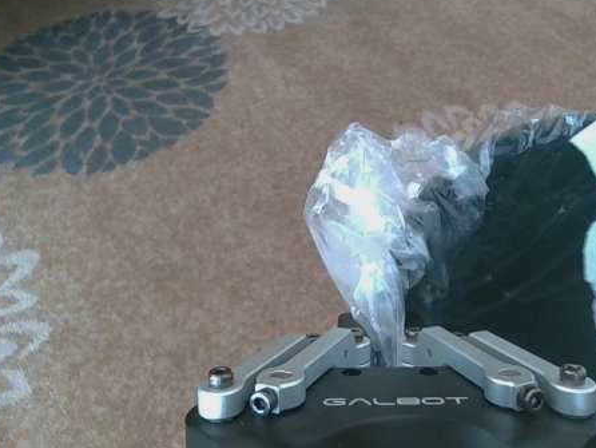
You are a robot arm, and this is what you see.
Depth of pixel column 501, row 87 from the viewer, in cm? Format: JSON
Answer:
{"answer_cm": 75.2}
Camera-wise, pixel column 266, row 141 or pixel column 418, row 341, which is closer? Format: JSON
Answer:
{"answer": "pixel column 418, row 341"}
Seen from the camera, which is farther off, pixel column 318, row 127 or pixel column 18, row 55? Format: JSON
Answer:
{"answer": "pixel column 18, row 55"}
